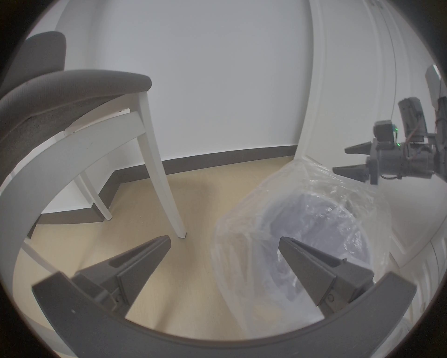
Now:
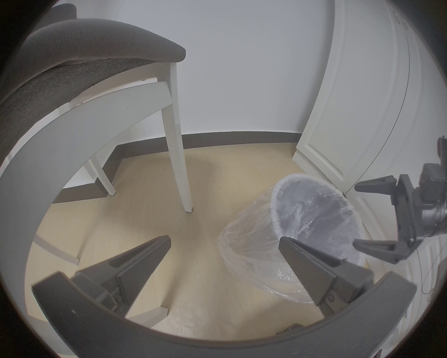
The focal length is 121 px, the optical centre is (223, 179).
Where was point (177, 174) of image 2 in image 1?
[162, 200]
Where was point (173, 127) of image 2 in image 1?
[150, 153]
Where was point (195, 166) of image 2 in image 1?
[190, 190]
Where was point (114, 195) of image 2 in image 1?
[111, 220]
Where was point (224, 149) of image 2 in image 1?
[219, 170]
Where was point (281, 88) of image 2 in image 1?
[271, 103]
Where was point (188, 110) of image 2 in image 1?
[180, 134]
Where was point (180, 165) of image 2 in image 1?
[164, 191]
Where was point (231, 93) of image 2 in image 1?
[221, 113]
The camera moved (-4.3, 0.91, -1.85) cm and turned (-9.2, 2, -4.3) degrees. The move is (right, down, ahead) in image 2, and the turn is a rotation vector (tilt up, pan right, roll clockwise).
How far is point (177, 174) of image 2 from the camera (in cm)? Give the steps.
Match in image 1: (162, 200)
Lens distortion: too large to triangulate
Depth ≈ 29.1 cm
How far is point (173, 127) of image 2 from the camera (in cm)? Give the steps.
Match in image 1: (150, 153)
Lens distortion: too large to triangulate
Depth ≈ 20.7 cm
